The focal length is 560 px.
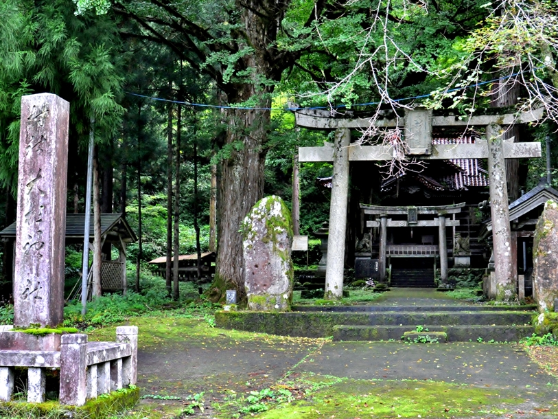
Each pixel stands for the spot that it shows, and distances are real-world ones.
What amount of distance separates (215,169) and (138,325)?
16.8 meters

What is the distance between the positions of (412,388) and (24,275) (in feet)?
15.0

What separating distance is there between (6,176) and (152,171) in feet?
53.7

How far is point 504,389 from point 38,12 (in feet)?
32.8

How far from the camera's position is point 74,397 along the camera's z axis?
4.94 metres

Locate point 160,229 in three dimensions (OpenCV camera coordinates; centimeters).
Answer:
(-720, 120, 3451)

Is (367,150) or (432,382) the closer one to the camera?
(432,382)

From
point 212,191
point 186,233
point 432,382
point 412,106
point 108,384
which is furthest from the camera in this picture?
point 186,233

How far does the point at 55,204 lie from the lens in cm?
604

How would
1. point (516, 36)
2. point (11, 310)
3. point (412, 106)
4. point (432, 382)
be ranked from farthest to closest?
point (412, 106), point (11, 310), point (516, 36), point (432, 382)

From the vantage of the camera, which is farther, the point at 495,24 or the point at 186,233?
the point at 186,233

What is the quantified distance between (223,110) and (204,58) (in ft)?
4.88

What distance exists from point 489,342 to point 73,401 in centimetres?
795

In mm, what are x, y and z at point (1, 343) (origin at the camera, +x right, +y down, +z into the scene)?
(-2821, 1357, 5822)

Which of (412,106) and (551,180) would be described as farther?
(551,180)

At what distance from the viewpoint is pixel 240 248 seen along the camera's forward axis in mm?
14574

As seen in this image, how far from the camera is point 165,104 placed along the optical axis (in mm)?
19858

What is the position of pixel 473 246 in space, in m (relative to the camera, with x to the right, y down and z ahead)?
(9.48, 1.83, 26.76)

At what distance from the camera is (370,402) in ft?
19.7

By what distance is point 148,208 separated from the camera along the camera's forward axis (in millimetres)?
33503

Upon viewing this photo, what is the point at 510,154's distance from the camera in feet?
44.6

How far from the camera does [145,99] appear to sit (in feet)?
66.8

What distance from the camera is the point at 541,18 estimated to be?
27.2ft
